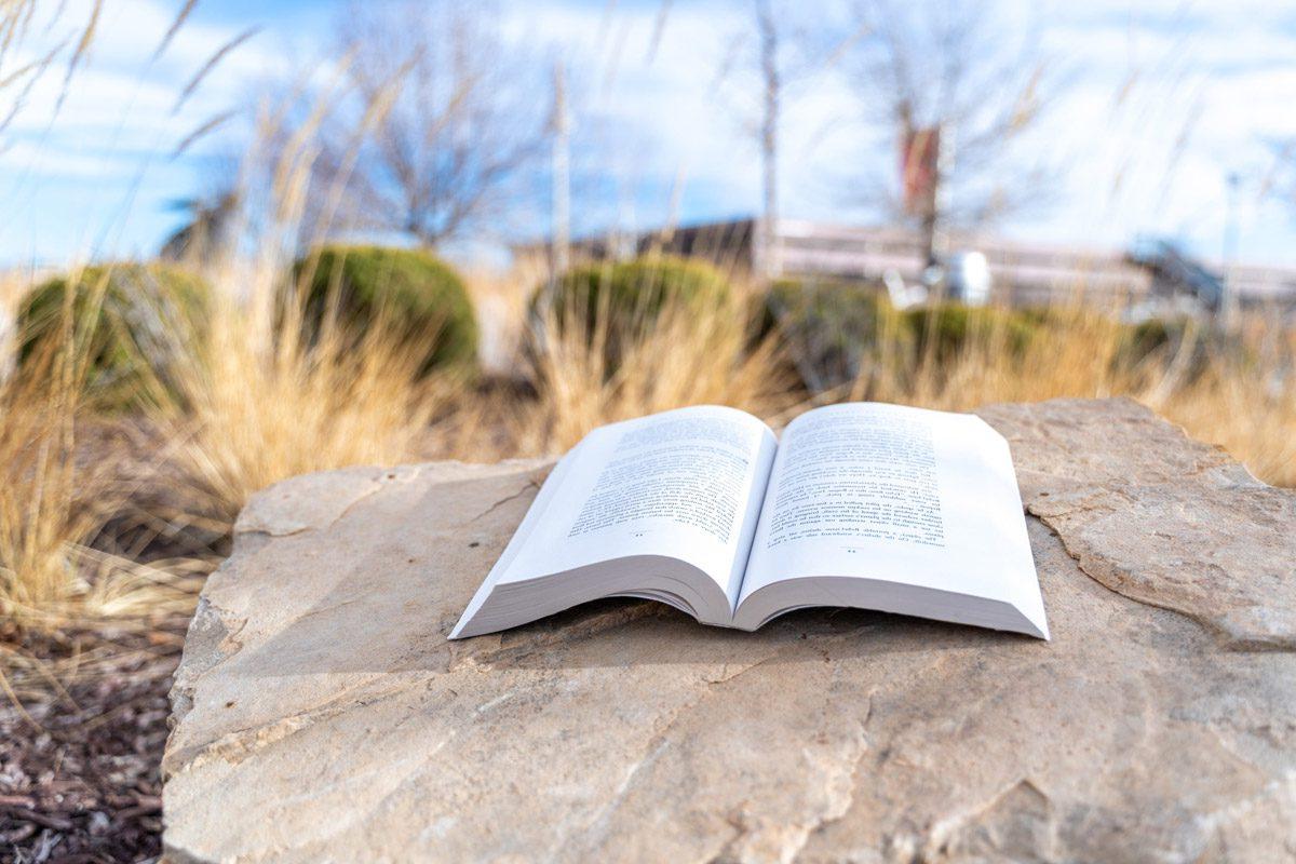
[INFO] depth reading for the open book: 65.8 centimeters
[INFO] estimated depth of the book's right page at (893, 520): 64.5 centimeters
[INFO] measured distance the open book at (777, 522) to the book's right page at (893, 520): 5.6 centimeters
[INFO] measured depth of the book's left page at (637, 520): 65.1 centimeters
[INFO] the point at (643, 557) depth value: 62.5 centimeters
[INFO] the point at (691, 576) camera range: 62.6 centimeters
